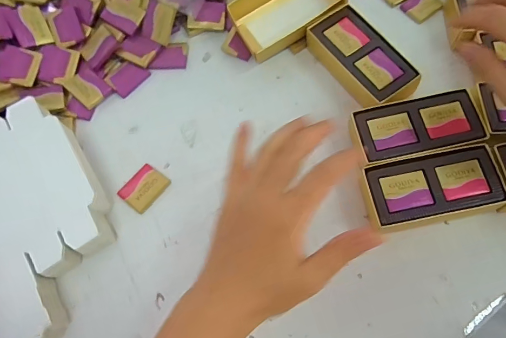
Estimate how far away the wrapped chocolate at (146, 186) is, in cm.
34.5
